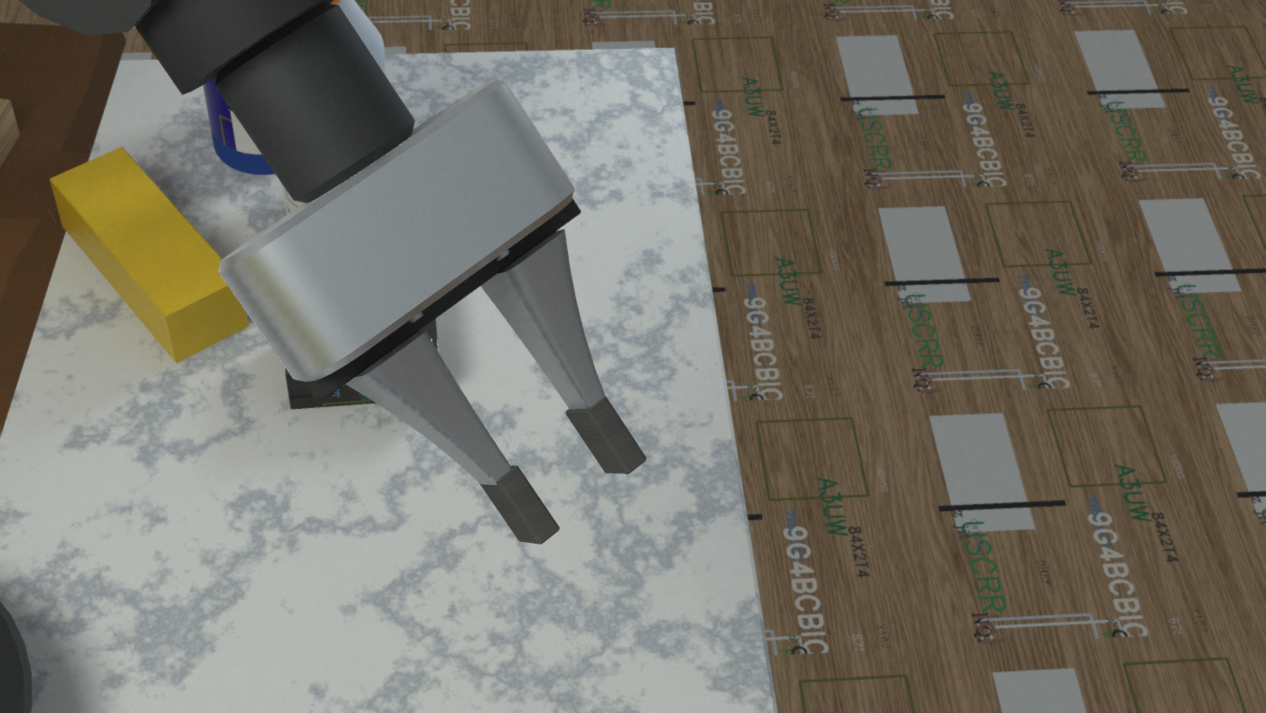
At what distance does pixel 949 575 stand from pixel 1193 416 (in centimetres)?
34.7

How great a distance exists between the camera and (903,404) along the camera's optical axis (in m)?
1.911

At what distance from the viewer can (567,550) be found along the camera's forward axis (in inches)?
32.68

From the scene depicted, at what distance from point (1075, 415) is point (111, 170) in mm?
1230

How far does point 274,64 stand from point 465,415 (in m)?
0.119

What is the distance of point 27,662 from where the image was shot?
0.724 meters

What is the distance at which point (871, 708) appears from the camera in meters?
1.672

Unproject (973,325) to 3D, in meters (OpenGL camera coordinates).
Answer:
(0.369, 0.034, -1.988)

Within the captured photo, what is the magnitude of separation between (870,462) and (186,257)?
1.082 metres

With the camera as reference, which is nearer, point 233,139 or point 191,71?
point 191,71

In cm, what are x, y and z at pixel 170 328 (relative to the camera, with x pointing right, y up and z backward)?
(-22.0, 1.3, -87.3)

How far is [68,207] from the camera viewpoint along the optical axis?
0.920m

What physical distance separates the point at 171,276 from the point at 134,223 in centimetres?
4.3

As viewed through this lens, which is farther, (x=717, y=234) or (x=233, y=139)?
(x=717, y=234)

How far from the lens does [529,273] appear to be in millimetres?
566

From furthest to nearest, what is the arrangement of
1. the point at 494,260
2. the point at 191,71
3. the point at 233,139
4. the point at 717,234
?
the point at 717,234, the point at 233,139, the point at 494,260, the point at 191,71

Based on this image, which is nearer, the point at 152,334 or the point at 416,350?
the point at 416,350

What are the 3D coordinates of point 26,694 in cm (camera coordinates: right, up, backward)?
(-23.6, -13.2, -71.5)

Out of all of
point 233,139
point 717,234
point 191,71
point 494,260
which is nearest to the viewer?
point 191,71

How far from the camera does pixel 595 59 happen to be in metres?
1.055

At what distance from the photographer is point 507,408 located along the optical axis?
0.883 metres

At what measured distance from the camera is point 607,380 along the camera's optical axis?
89.7 cm

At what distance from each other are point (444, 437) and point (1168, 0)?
2.025 meters
